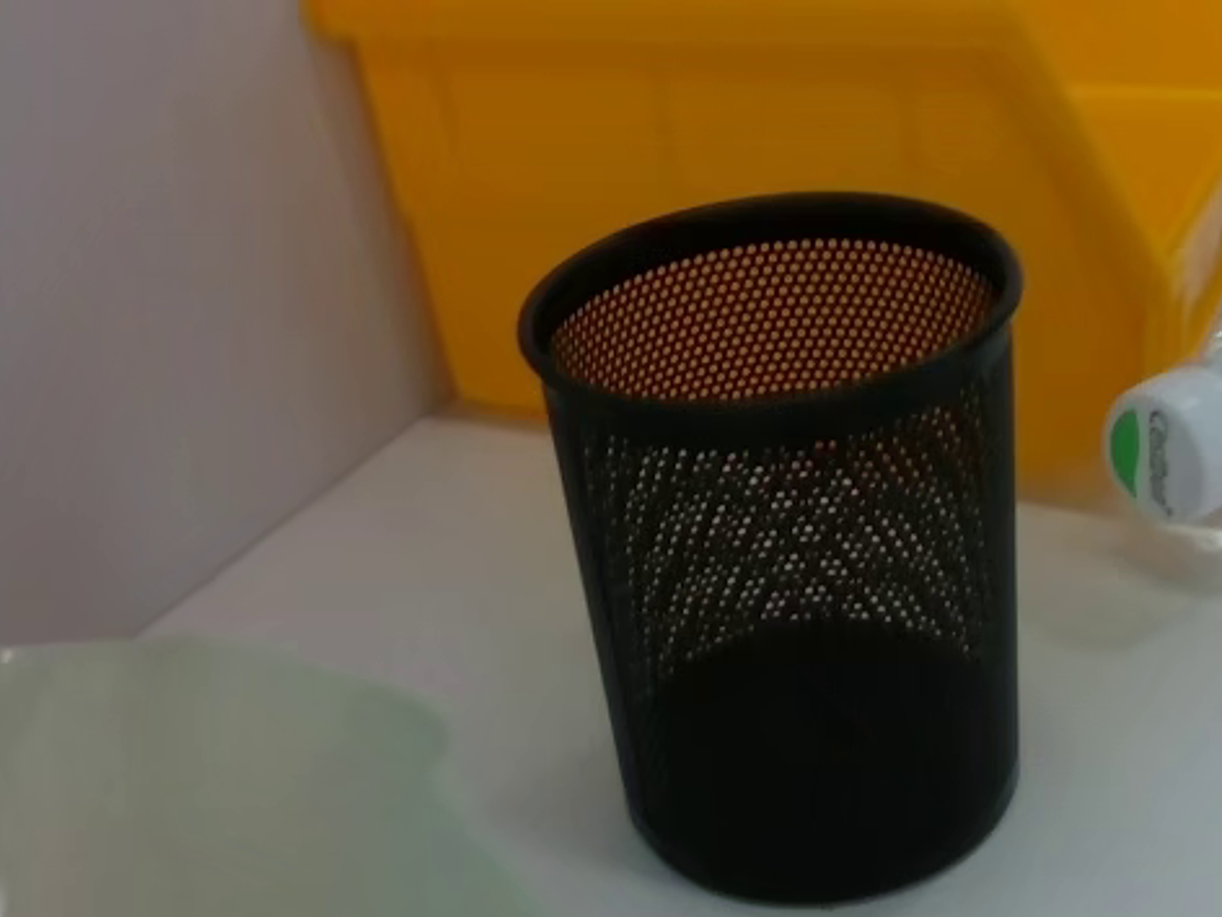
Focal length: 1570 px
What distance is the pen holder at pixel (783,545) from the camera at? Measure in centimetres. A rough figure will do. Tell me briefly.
From the lens, the pen holder at pixel (783,545) is about 25 centimetres away.
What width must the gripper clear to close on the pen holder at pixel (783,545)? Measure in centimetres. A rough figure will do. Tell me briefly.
The real-world width of the pen holder at pixel (783,545) is close to 8 centimetres.
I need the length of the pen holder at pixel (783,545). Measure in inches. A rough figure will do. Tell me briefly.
The estimate for the length of the pen holder at pixel (783,545) is 5 inches.
